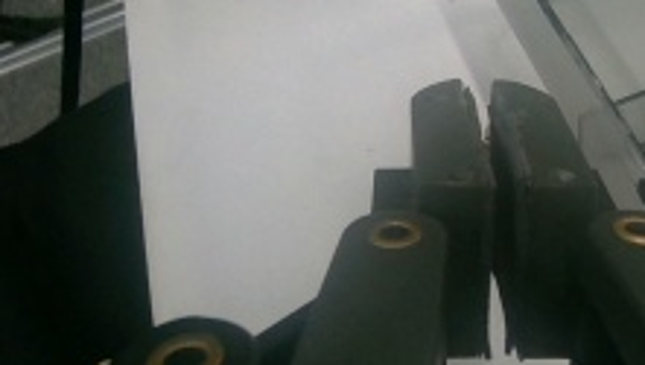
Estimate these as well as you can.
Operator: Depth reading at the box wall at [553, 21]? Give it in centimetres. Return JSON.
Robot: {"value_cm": 13.0}
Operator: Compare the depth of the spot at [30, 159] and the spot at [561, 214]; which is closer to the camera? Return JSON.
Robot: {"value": "spot at [561, 214]"}
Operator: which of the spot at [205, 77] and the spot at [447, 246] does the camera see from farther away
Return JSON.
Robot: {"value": "spot at [205, 77]"}
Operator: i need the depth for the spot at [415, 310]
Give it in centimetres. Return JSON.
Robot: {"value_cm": 6.1}
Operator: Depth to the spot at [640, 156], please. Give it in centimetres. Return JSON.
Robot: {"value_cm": 10.6}
